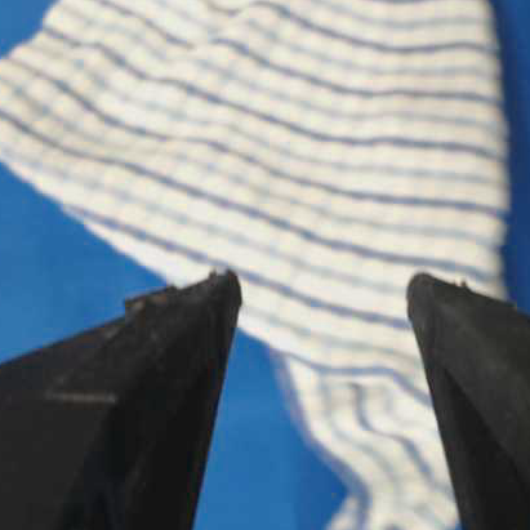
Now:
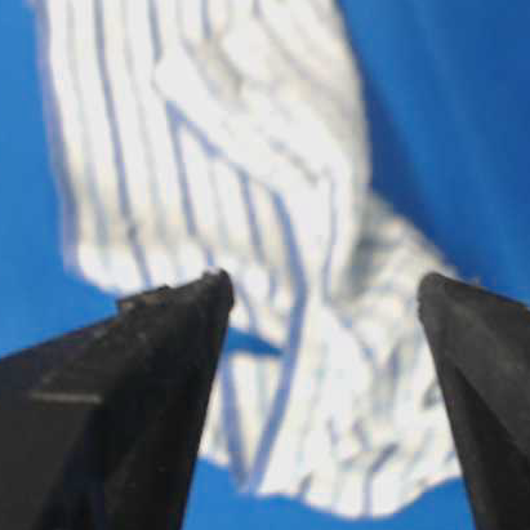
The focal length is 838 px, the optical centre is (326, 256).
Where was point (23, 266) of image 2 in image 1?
[40, 236]
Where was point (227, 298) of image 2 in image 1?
on the gripper
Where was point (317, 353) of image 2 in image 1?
[335, 346]
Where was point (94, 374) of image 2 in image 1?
on the gripper
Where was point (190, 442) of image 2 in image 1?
on the gripper
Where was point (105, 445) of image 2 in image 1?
on the gripper
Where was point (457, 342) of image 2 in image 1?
on the gripper
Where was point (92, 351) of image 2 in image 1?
on the gripper
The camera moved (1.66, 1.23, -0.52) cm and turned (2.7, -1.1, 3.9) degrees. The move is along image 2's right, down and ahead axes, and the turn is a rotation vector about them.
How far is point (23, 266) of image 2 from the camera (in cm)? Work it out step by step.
In image 1: (40, 236)
Lens distortion: small
With the camera's turn undone = (40, 236) rotated by (-2.7, 1.1, -3.9) degrees = (58, 294)
Disparity in x = 58 − 23 = 35 px
Pixels from centre = 58 − 326 = -268 px
Depth = (focal length × move right − pixels from centre × move ahead) / disparity = (838 × 1.66 − (-268) × (-0.52)) / 35 = (1391.08 − 139.36) / 35 = 1251.72 / 35 = 35.8 cm
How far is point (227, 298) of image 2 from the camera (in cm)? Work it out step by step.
In image 1: it moves with the camera, so can't triangulate
Depth ≈ 15.0 cm
